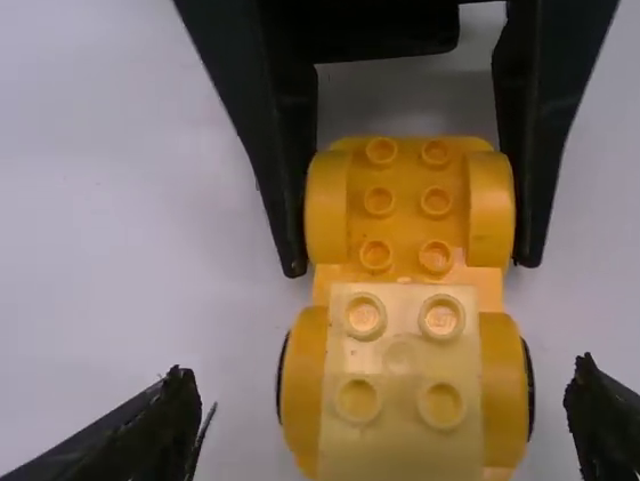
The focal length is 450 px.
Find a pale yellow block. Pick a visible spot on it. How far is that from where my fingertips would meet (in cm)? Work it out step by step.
Where the fingertips would meet: at (377, 393), depth ≈ 9.5 cm
Pale yellow block: at (403, 393), depth ≈ 9.3 cm
Ahead = object depth − fingertip depth = 9.3 − 9.5 = -0.2 cm
Right of the fingertips ≈ 0.5 cm
Down from the fingertips ≈ -0.1 cm
Total distance = √(ahead² + right² + down²) = √((-0.2)² + 0.5² + (-0.1)²) = 0.5 cm
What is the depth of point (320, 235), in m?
0.120
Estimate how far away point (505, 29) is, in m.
0.133
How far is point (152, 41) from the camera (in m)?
0.189
